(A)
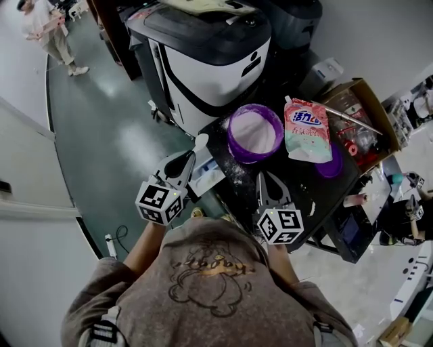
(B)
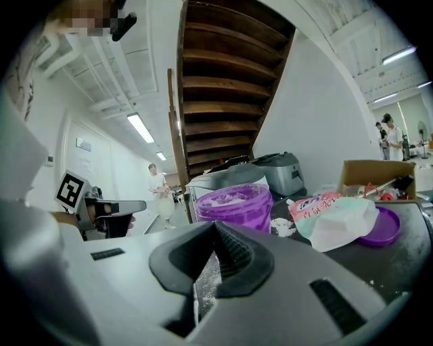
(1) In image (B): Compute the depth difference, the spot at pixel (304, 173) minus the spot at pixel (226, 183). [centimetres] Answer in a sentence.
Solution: The spot at pixel (304, 173) is more remote from the camera than the spot at pixel (226, 183) by 48.9 centimeters.
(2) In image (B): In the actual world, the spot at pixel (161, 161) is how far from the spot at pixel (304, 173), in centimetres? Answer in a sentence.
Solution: In the real scene, the spot at pixel (161, 161) and the spot at pixel (304, 173) are separated by 471.6 centimeters, point to point.
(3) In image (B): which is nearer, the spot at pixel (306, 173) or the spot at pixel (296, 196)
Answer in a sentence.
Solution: Between the spot at pixel (306, 173) and the spot at pixel (296, 196), the lens is nearest to the spot at pixel (296, 196).
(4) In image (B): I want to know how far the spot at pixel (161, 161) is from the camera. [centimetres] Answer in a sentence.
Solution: Along the camera's viewing axis, the spot at pixel (161, 161) is 415.7 centimeters out.
